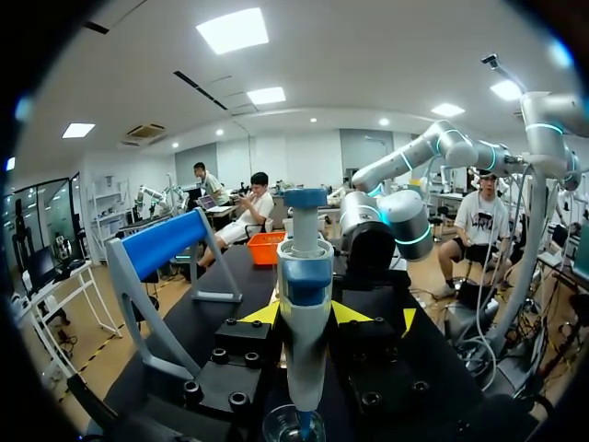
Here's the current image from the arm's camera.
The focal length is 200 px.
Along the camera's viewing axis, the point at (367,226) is 0.27 m out.
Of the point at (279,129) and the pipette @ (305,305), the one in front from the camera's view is the pipette @ (305,305).
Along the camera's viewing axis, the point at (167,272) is 2.18 m out.
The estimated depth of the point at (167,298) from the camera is 1.71 m.
